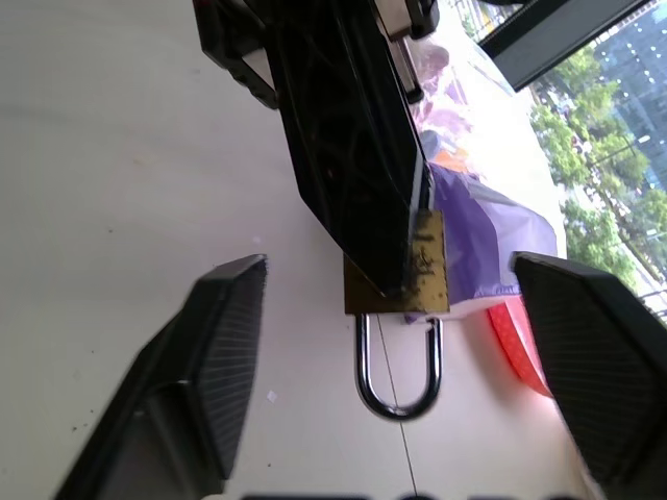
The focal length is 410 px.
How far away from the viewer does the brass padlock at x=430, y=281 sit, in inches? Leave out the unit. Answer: 4.0
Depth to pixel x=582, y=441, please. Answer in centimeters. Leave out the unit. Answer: 7.5
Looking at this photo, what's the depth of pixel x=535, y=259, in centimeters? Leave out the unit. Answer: 9.1
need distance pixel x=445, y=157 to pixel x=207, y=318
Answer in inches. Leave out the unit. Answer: 15.3
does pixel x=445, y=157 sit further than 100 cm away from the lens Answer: no
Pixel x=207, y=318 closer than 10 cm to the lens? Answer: yes
